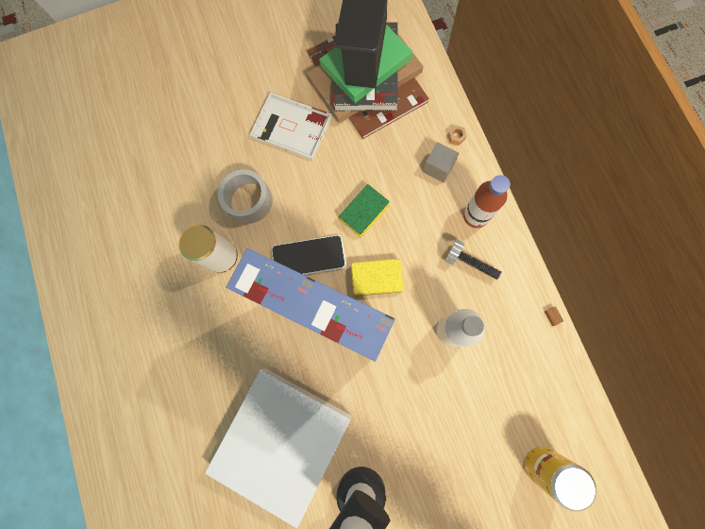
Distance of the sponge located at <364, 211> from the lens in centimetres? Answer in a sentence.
The camera's distance to the sponge located at <364, 211> comes out to 80.4 centimeters.
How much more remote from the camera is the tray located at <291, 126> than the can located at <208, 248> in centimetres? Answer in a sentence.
The depth of the tray located at <291, 126> minus the depth of the can located at <208, 248> comes out to 16.8 centimeters.
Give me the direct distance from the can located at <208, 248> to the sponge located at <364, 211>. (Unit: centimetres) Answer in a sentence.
Going straight from the can located at <208, 248> to the sponge located at <364, 211> covers 30.0 centimeters.
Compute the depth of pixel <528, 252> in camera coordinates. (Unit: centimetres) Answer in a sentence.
The estimated depth of pixel <528, 252> from the camera is 79.8 centimeters.
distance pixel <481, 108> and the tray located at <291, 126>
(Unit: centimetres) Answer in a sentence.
A string stretched from pixel <481, 108> to the tray located at <291, 126> would measure 88.5 centimeters.
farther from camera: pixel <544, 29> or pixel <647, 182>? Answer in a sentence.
In this photo, of pixel <544, 29> and pixel <647, 182>, the more distant one is pixel <544, 29>.
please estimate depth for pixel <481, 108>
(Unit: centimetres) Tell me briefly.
The distance between the lens and pixel <481, 108> is 147.4 centimeters.
